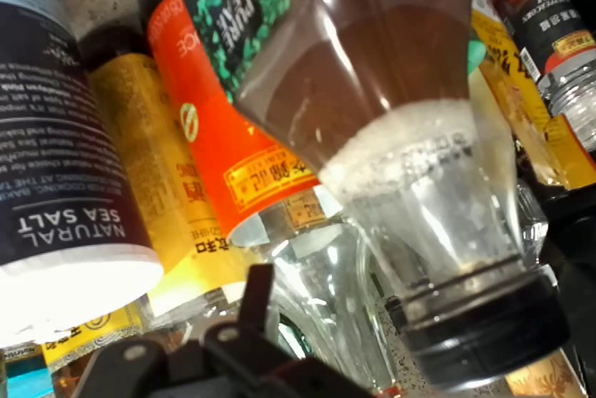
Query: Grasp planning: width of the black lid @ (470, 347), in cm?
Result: 1.7 cm
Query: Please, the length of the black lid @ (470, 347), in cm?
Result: 3.8 cm
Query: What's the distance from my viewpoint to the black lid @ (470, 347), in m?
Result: 0.121 m
